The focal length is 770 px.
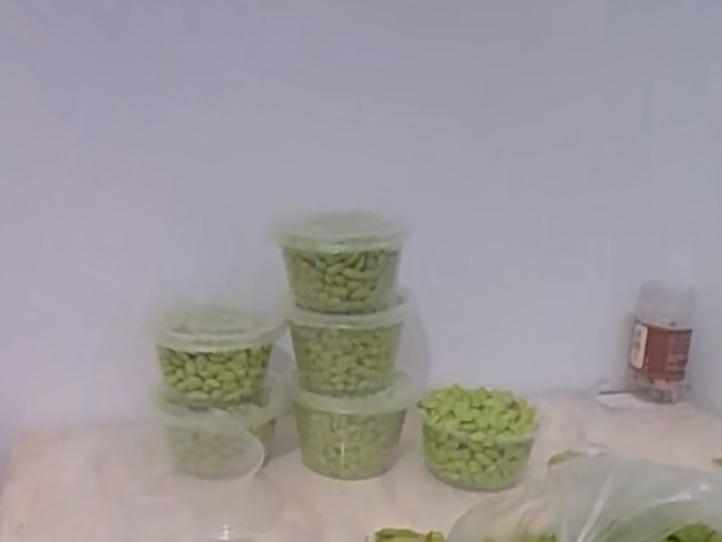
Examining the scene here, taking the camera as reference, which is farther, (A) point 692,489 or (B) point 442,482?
(B) point 442,482

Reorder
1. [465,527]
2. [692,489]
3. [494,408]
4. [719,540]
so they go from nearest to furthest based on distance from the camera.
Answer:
1. [692,489]
2. [719,540]
3. [465,527]
4. [494,408]

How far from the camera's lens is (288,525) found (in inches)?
23.00

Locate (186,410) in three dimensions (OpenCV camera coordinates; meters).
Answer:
(-0.141, 0.113, 0.620)

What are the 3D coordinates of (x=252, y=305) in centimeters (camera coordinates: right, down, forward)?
(-9.7, 3.1, 68.3)

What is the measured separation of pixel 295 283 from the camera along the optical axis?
2.029 feet

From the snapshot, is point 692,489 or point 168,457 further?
point 168,457

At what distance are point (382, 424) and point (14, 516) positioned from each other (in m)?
0.288

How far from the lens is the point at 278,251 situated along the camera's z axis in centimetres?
61.8

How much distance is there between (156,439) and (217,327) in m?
0.148

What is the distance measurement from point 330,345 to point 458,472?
154 millimetres

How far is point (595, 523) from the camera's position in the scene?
42.1 cm

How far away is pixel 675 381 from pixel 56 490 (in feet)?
2.142

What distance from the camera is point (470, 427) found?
0.628 metres

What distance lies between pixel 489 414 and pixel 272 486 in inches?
7.62

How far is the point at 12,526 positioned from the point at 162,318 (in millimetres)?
182

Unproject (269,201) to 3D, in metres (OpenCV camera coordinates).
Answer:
(-0.088, -0.066, 0.737)

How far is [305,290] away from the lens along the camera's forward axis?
614 millimetres

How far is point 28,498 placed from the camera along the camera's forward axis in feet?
1.942

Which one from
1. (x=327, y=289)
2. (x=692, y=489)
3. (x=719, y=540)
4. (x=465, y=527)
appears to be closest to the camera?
(x=692, y=489)

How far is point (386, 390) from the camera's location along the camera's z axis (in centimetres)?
64.7

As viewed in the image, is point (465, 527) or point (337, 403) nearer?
point (465, 527)

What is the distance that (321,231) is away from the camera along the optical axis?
1.923 feet
